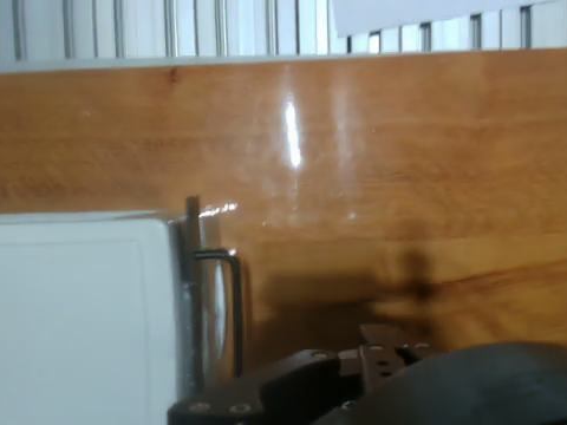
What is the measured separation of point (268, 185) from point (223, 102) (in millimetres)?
85

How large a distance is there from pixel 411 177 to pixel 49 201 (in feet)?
1.077

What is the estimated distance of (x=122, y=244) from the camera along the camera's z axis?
28.5 cm

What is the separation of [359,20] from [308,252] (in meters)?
0.213

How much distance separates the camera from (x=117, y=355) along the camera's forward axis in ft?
0.943

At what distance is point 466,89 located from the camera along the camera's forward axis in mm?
480

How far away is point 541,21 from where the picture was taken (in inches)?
18.89

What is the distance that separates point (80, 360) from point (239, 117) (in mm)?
264

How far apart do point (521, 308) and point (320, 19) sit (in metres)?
0.320

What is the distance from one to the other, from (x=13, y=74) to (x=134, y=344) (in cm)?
31.7

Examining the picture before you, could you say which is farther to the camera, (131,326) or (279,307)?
(279,307)

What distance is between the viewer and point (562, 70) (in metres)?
0.479

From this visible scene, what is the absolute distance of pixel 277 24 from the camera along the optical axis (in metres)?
0.480

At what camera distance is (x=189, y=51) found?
1.579ft

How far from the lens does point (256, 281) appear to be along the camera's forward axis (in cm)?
48.8

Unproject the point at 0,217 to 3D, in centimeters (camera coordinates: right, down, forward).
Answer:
(-25.4, 0.5, 48.5)

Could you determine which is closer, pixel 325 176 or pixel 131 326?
pixel 131 326

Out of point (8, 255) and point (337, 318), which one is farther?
point (337, 318)

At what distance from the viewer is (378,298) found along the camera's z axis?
488mm

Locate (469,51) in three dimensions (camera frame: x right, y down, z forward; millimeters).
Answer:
(166, -144, 478)

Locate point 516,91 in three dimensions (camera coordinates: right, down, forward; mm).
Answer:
(209, -109, 480)
